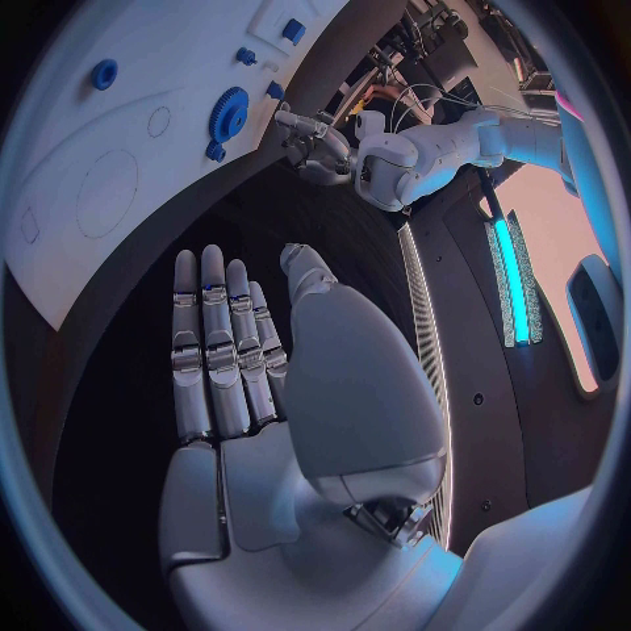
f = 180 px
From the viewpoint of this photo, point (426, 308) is 5.3 feet away.
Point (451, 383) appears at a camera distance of 3.6 feet.
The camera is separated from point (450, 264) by 5.0 feet.
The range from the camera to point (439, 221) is 6.2 feet.
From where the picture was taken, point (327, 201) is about 4.1 feet away.
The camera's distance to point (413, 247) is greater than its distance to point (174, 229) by 6.4 feet.
